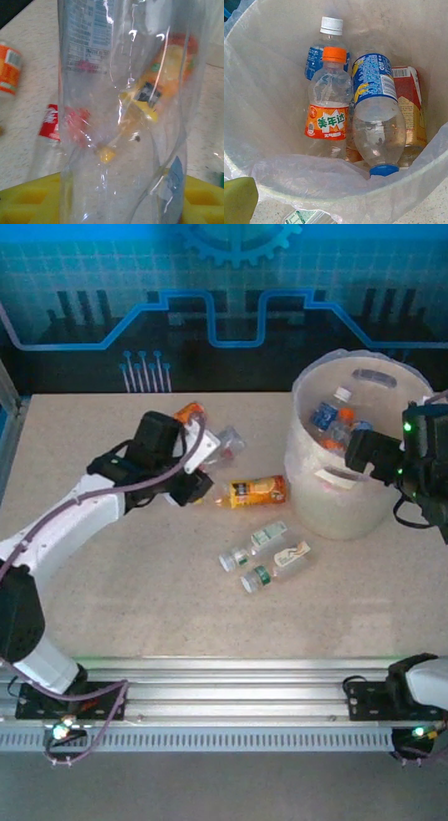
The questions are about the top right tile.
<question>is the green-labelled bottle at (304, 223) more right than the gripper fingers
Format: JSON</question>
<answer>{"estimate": false}</answer>
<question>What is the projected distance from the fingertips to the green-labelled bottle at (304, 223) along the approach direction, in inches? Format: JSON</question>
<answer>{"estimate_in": 6.3}</answer>
